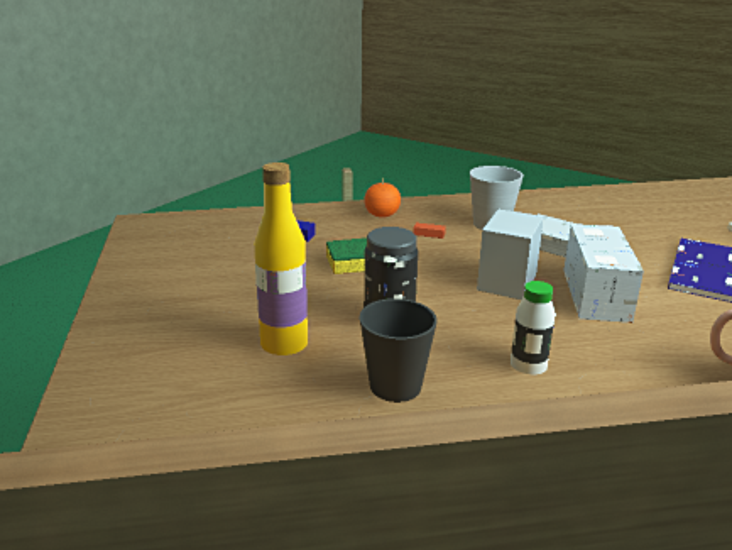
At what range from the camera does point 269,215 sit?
2.421ft

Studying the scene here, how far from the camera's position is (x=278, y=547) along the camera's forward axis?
0.906ft

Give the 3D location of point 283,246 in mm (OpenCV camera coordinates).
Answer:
(-94, -33, 742)

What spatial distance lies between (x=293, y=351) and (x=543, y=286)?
303mm

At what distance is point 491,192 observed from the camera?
110.2cm

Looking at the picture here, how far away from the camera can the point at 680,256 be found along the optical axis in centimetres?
104.4

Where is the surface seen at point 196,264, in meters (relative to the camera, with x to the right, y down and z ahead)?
(-0.265, -0.016, 1.018)

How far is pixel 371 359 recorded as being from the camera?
2.346 ft

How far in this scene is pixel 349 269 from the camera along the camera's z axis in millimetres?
997

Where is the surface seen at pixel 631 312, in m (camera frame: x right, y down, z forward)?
(0.342, 0.047, 0.881)

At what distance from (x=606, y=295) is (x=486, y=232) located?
172 millimetres

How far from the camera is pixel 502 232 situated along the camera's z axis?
906 millimetres

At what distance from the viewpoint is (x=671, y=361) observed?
2.669 feet

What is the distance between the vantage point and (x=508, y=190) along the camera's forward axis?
3.610 ft

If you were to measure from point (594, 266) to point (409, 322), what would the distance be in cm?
27.0
